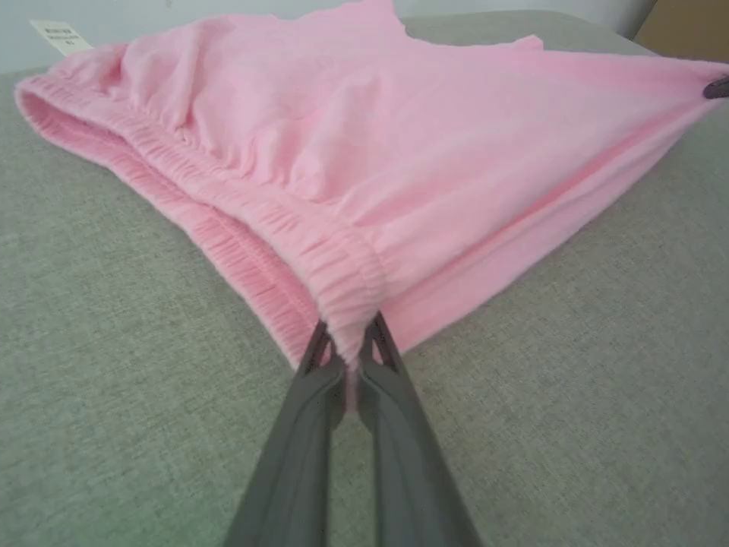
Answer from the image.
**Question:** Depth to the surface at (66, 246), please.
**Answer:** Maybe 5.7 in.

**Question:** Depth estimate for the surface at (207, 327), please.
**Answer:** Roughly 5.3 in from the viewpoint.

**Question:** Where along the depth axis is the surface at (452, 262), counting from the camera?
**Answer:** Roughly 6.4 in.

